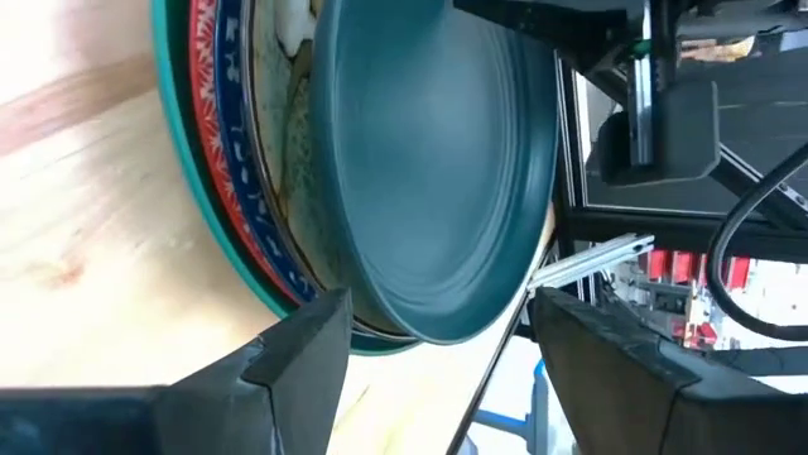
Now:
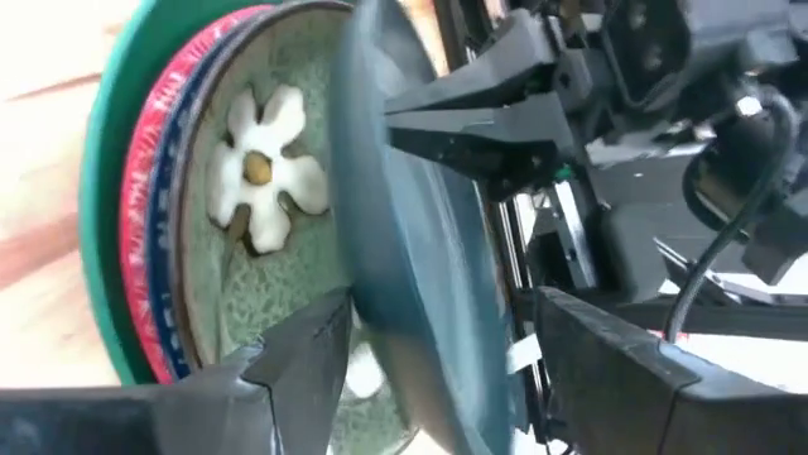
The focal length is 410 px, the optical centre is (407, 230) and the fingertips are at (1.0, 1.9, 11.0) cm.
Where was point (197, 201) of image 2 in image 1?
[266, 12]
